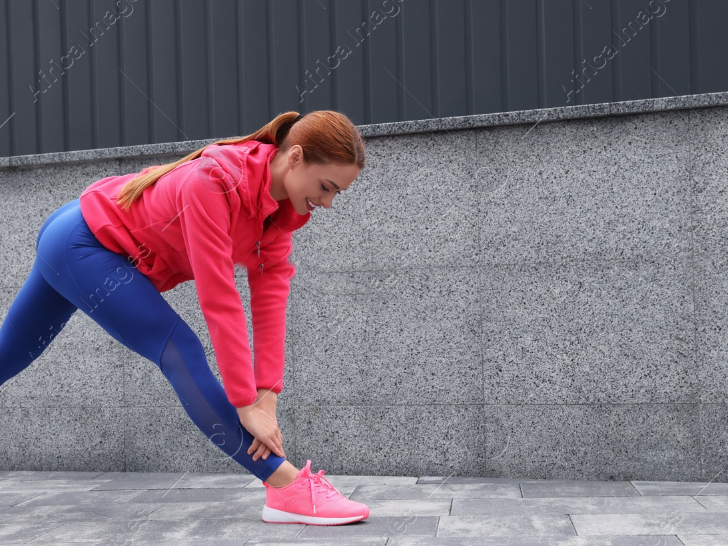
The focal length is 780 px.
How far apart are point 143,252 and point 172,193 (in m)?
0.31

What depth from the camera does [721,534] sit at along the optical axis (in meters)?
2.78

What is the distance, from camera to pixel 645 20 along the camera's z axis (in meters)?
4.33

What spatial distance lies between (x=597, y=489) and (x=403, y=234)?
1672mm

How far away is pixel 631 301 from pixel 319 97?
2.10 metres

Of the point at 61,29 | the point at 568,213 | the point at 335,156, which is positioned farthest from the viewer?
the point at 61,29

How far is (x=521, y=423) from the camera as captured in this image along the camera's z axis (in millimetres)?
4158

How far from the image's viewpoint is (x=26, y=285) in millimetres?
3255

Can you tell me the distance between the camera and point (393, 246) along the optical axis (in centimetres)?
435

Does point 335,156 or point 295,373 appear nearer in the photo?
point 335,156

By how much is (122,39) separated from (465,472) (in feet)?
10.9

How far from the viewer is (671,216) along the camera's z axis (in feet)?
13.4

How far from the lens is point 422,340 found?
169 inches

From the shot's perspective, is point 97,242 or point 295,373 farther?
point 295,373

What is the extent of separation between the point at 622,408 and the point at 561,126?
1.54 m

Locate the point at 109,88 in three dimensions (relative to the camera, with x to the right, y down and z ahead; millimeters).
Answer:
(-1580, -1145, 4855)

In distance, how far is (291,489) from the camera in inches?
119

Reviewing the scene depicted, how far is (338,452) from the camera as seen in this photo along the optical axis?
4328 millimetres

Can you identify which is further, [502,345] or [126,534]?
[502,345]

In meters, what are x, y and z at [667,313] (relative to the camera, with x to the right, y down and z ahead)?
(1.58, 0.21, 4.06)

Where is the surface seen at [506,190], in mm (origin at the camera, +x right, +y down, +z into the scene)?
(777, -450, 4271)

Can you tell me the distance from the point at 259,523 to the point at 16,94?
338 centimetres

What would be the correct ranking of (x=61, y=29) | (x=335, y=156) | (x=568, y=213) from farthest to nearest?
(x=61, y=29) > (x=568, y=213) > (x=335, y=156)
